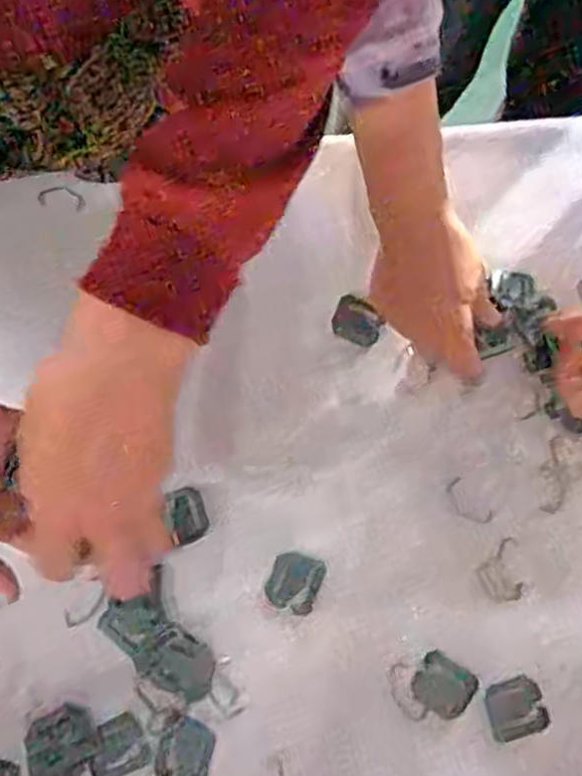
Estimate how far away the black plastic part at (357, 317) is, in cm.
59.9
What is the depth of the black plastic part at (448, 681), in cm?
53.4
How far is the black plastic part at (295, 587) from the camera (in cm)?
55.5
